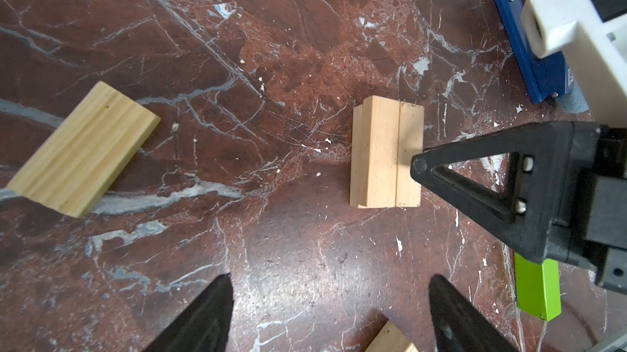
If the grooved pale block @ (408, 192) and the lime green block @ (538, 293) traded places in a tray, with the lime green block @ (538, 293) moving to where the grooved pale block @ (408, 192) is, which way in the image would the lime green block @ (538, 293) move, right or left? left
Assuming the lens faces south, is the pale wood block @ (66, 177) east or west of the grooved pale block @ (408, 192)? east
Sweeping a sheet leftward across the whole view, which ends up covered first: the lime green block @ (538, 293) or the pale wood block @ (66, 177)? the lime green block
Assuming identical actual sizes, which would cover more pixels: the pale wood block @ (66, 177) or the lime green block @ (538, 293)? the pale wood block
Relative to the grooved pale block @ (408, 192), does the pale wood block @ (66, 177) belong to the foreground or the background of the shot? the foreground
